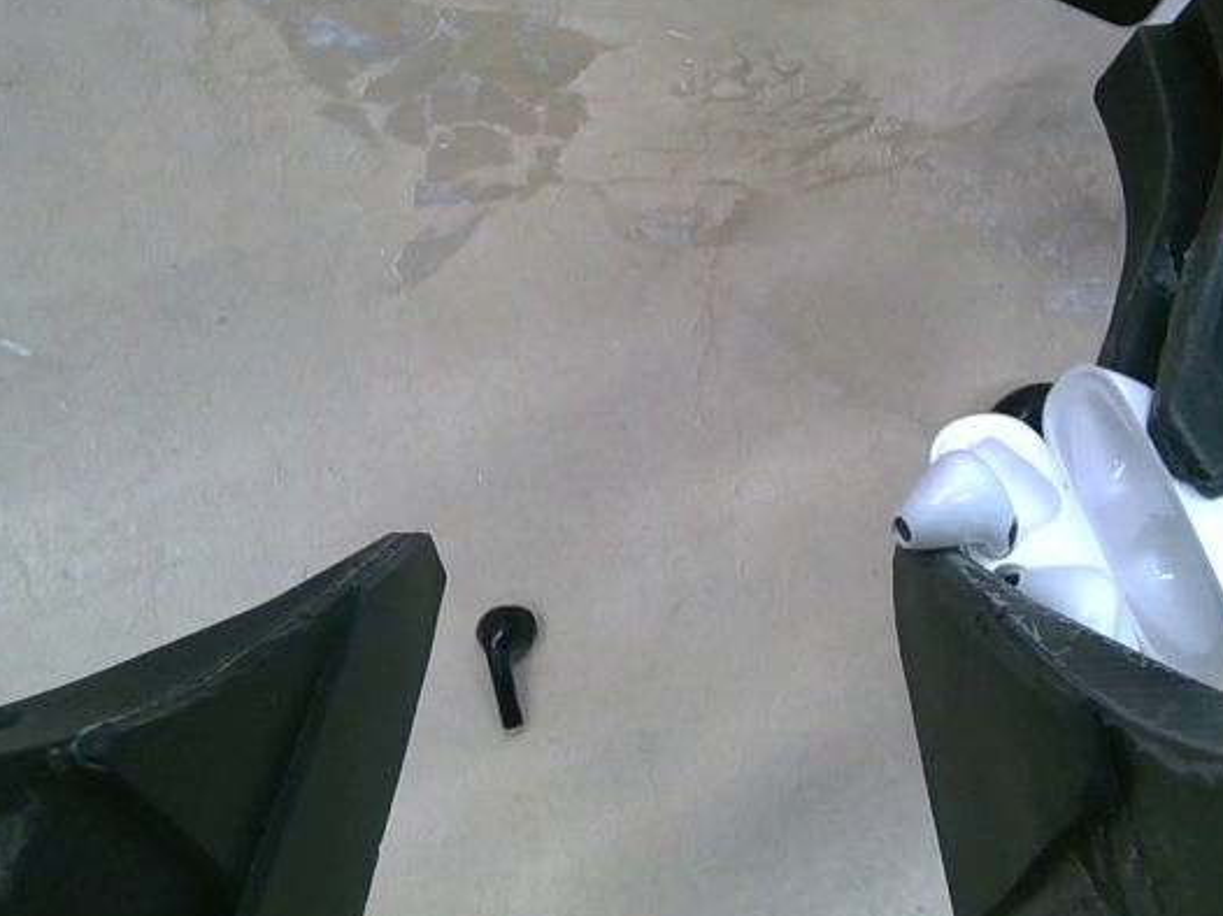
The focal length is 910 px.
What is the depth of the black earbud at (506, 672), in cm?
24.1
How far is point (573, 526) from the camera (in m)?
0.269
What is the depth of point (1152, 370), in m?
0.153
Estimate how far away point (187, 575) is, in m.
0.243
